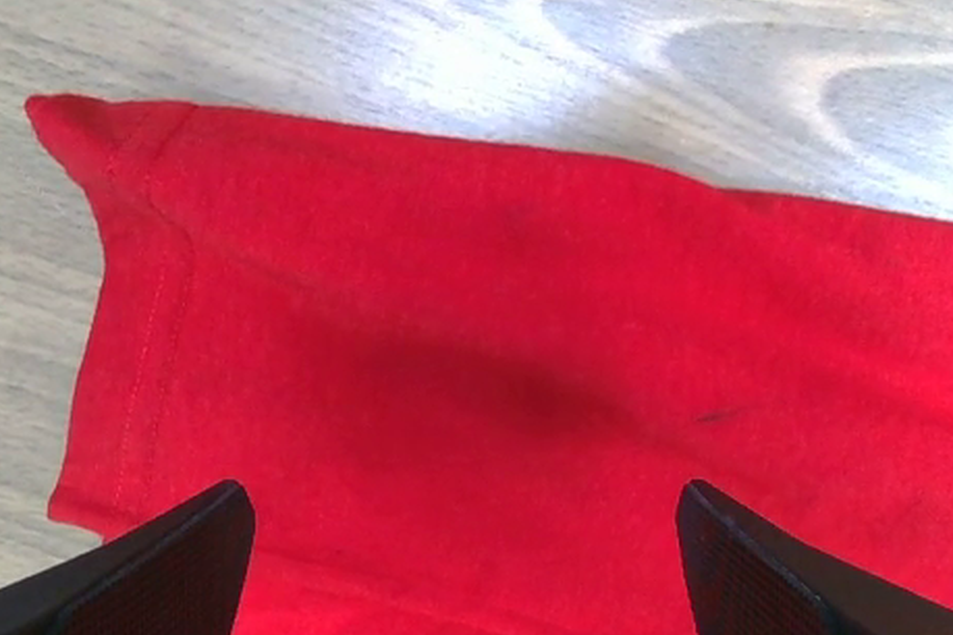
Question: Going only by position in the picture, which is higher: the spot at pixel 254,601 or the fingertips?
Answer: the fingertips

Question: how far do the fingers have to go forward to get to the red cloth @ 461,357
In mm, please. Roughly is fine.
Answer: 52 mm

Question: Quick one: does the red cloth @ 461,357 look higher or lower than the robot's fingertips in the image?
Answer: higher

